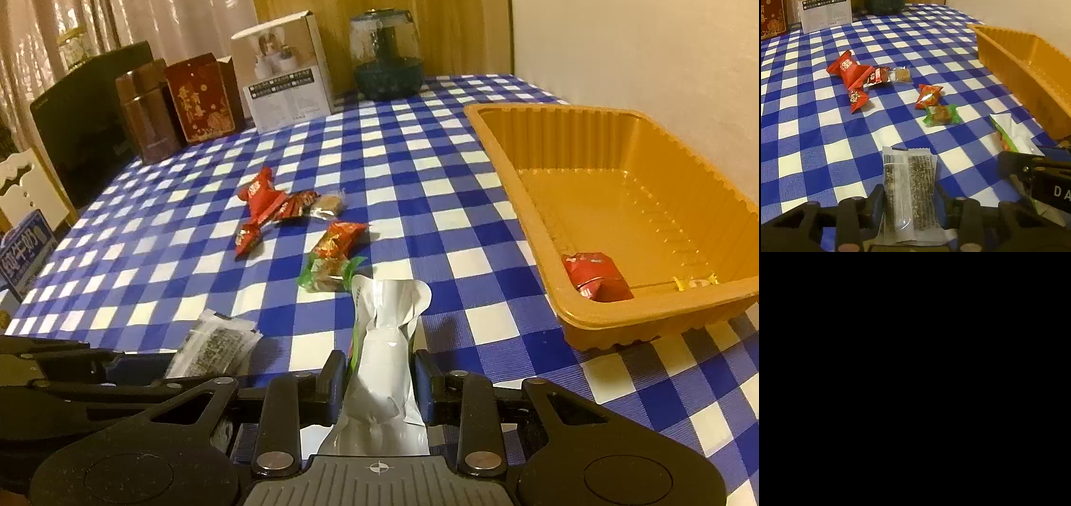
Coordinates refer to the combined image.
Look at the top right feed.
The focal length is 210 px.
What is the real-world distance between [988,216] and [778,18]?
58.3 cm

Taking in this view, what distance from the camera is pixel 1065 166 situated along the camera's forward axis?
3.97 inches

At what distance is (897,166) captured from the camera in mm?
157

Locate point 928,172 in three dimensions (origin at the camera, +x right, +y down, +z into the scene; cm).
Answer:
(0.9, 3.6, 15.7)

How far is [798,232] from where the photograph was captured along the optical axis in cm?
5.9

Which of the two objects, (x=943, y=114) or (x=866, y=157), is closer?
(x=866, y=157)

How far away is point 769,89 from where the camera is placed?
10.50 inches

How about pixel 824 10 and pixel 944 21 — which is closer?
pixel 824 10

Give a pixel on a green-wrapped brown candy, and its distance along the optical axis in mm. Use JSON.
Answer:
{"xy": [940, 116], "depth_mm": 234}

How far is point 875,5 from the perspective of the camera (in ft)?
1.65

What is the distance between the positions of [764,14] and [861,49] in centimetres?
30.6

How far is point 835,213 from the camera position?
0.274ft

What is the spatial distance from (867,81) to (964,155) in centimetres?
16.6

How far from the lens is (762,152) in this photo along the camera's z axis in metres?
0.19

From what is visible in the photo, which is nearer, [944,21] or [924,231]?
[924,231]

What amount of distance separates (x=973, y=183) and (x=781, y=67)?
368 mm

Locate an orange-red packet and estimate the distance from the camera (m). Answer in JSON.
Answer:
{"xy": [928, 96], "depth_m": 0.253}

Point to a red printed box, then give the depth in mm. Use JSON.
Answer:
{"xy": [765, 9], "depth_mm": 356}

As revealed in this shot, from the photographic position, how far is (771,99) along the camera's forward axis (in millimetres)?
251

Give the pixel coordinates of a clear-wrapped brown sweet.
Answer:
[900,75]

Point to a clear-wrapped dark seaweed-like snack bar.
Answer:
(916,183)

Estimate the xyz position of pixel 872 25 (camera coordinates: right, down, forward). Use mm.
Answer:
(-106, -253, 471)
